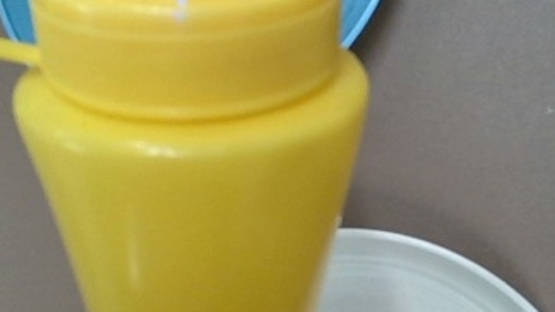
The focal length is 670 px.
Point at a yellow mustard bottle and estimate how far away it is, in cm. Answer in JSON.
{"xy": [192, 103], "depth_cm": 7.6}
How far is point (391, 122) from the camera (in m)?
0.292
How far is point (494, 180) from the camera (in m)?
0.282
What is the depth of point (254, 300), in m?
0.092
